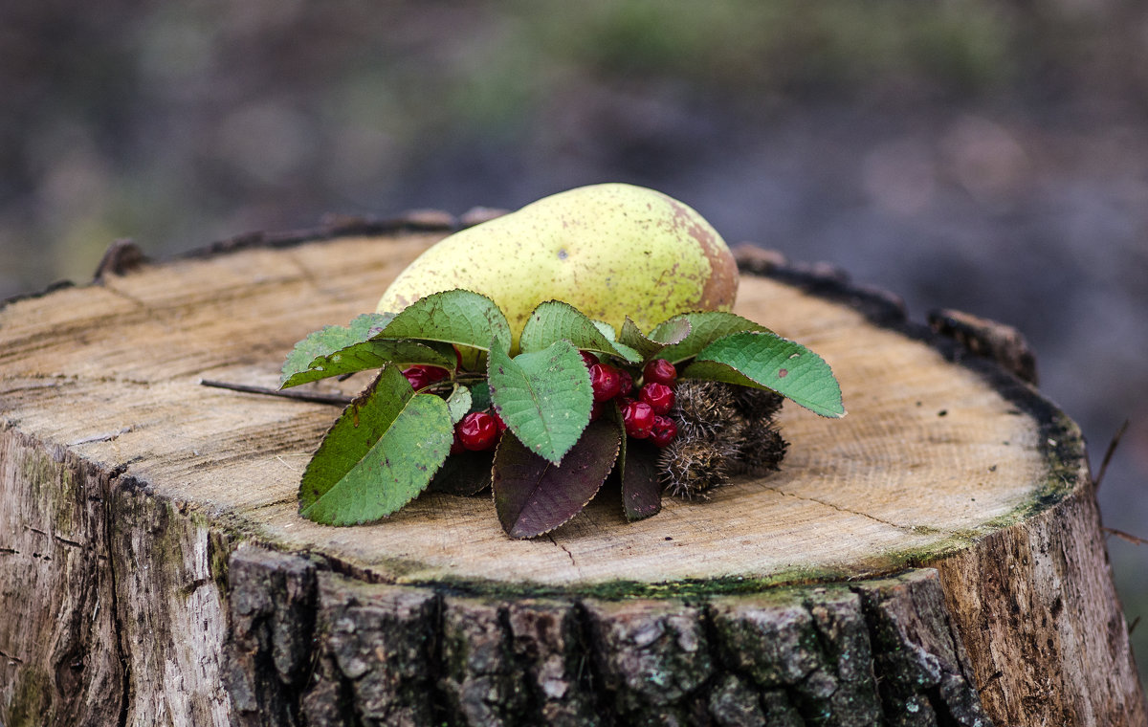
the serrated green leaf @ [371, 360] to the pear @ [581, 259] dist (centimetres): 7.9
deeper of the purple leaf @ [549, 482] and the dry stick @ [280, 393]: dry stick
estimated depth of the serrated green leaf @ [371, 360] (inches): 16.2
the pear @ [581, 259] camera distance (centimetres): 45.7
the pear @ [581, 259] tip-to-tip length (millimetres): 103
